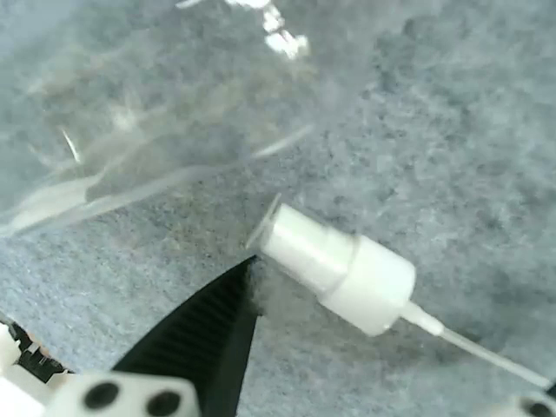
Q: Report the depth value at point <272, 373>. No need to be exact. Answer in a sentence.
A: In this image, the depth of point <272, 373> is roughly 0.16 metres.
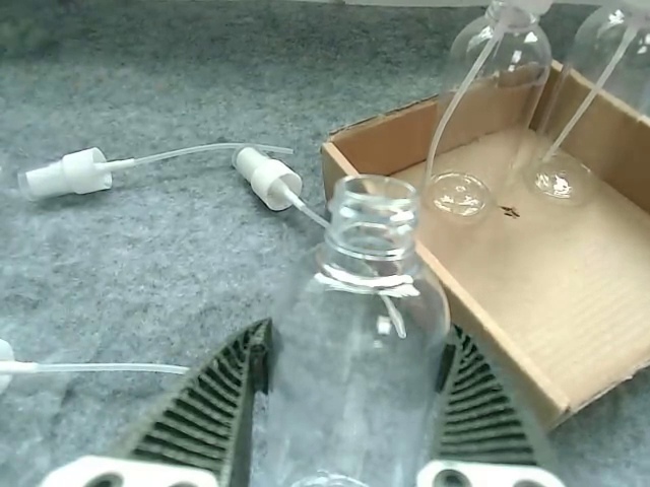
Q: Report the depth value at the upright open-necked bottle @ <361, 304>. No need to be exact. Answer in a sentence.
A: In this image, the depth of the upright open-necked bottle @ <361, 304> is roughly 0.10 metres.
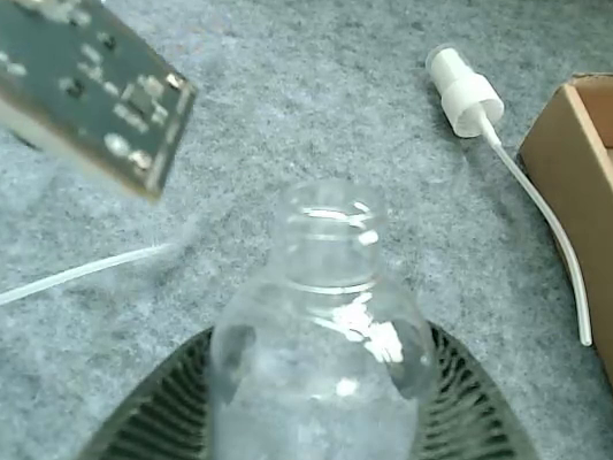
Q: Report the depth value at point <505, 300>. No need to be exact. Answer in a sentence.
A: In this image, the depth of point <505, 300> is roughly 0.19 metres.
